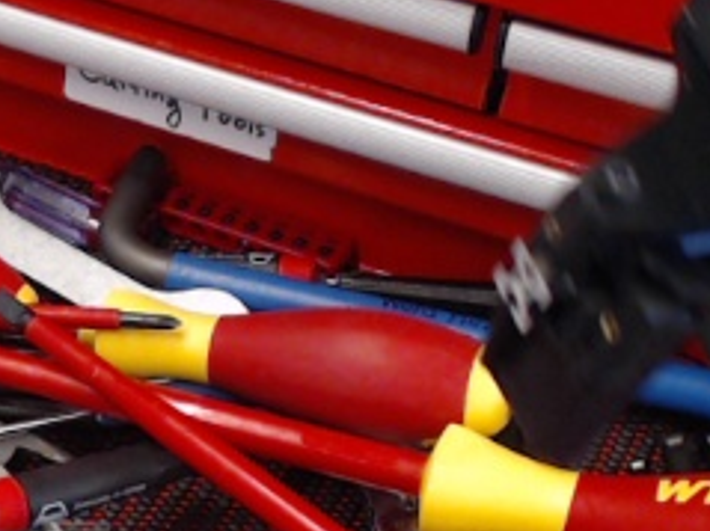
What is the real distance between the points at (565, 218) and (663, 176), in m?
0.020
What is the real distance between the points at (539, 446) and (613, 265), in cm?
4.3
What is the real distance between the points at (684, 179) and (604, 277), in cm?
1.9
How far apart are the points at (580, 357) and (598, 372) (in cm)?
0.4
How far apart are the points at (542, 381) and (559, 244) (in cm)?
4.2
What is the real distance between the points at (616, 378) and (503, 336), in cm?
3.1
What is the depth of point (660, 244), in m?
0.284
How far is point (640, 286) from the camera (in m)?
0.282
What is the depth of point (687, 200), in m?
0.275
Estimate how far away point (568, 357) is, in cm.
29.7
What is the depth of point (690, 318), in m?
0.287
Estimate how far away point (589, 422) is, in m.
0.308
